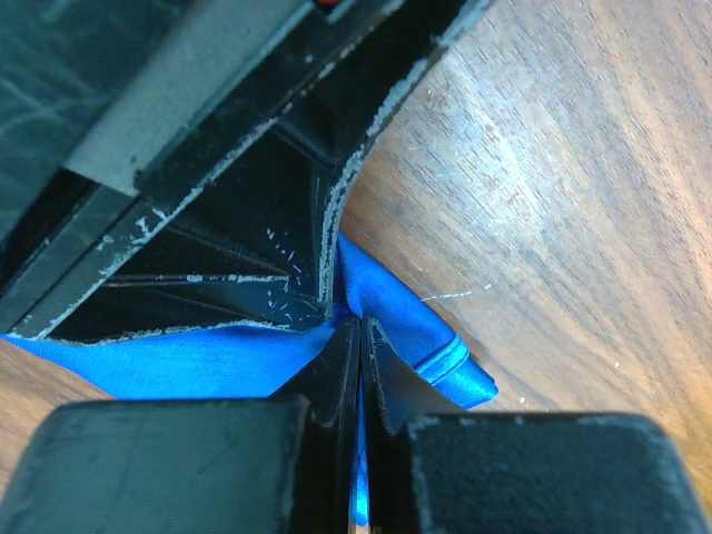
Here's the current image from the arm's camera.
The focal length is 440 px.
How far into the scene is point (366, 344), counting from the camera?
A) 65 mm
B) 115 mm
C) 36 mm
B
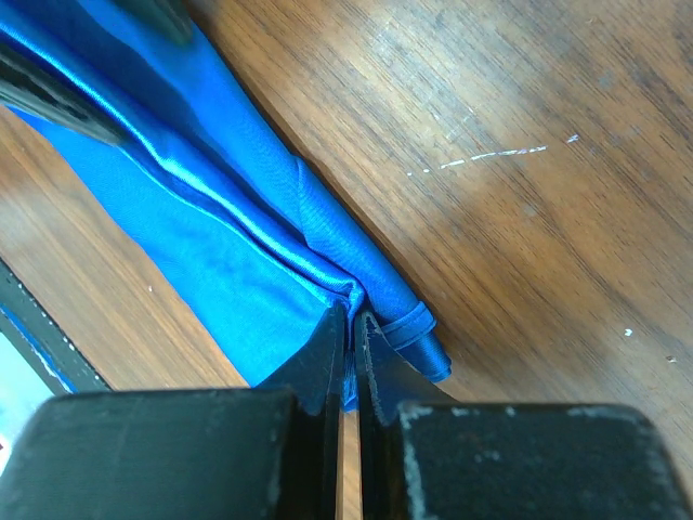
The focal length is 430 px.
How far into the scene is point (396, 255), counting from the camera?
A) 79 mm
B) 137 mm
B
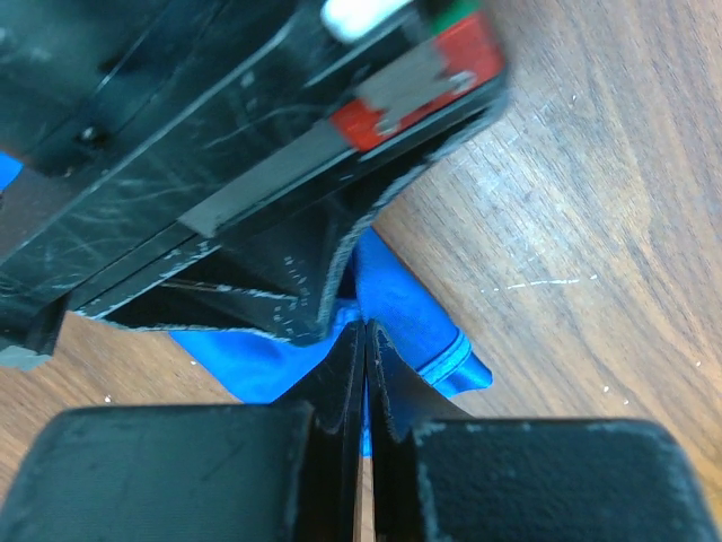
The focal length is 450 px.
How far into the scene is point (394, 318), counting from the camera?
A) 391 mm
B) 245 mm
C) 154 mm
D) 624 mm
C
